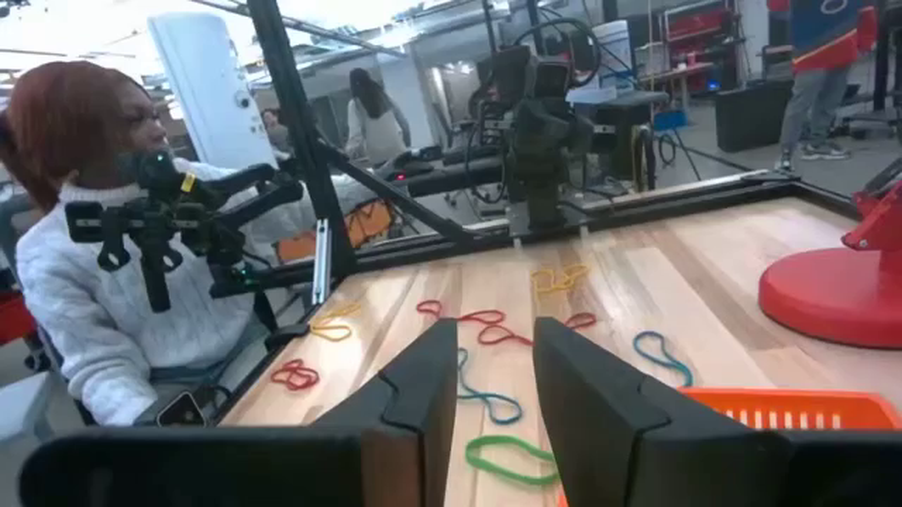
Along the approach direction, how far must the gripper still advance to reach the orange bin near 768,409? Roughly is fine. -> approximately 11 centimeters
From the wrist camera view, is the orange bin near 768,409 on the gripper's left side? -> no
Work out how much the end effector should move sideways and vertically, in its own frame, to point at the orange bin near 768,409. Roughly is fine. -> right: 17 centimeters and down: 11 centimeters
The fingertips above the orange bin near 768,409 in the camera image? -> yes
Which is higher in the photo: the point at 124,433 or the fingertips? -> the fingertips
